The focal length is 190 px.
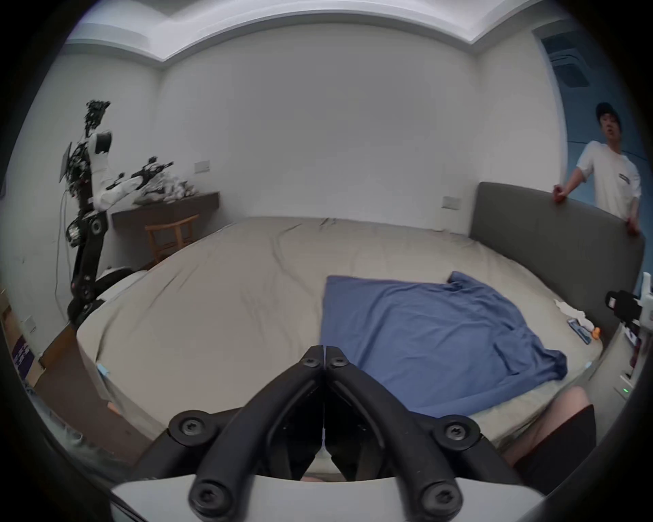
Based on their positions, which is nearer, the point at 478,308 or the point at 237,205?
the point at 478,308

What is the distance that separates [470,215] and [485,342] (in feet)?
4.88

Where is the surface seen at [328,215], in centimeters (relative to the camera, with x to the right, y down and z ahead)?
(1.5, -37.1, 150.7)

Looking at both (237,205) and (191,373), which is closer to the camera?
(191,373)

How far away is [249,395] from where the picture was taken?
0.893ft

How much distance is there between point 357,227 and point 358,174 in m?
0.42

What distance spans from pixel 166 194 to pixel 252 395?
1433 millimetres

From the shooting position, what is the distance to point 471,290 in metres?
0.59

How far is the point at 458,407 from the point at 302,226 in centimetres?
123.3

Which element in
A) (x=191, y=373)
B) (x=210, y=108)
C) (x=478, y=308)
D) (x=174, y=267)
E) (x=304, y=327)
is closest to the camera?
(x=191, y=373)

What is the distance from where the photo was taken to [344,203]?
4.792ft

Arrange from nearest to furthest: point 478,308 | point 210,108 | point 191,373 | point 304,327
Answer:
point 191,373, point 304,327, point 478,308, point 210,108

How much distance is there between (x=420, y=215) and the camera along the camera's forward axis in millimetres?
1457

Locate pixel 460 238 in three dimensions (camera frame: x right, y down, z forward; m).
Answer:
(1.109, -0.193, 1.354)

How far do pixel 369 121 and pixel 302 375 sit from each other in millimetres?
1598

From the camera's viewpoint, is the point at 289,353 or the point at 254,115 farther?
the point at 254,115

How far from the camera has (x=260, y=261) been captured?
767 mm

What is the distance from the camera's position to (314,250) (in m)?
0.91

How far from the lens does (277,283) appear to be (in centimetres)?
62.5

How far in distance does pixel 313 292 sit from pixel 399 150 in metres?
1.30

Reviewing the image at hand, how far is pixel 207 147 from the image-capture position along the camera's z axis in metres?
1.29

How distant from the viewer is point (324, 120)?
1202 millimetres

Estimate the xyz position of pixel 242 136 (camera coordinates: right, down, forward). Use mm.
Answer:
(-685, -1020, 1263)
